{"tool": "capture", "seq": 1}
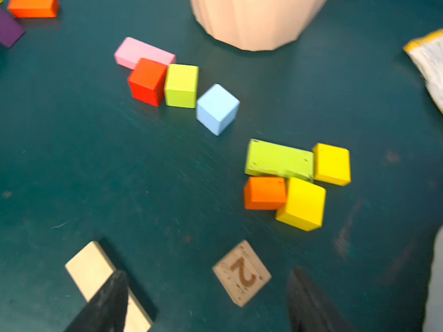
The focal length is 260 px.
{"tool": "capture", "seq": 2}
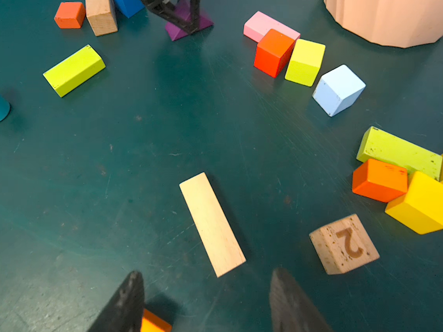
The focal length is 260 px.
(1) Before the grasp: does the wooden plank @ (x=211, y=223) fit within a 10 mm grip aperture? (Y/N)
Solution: N
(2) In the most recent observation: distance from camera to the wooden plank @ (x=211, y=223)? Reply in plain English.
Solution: Roughly 215 mm from the viewpoint.
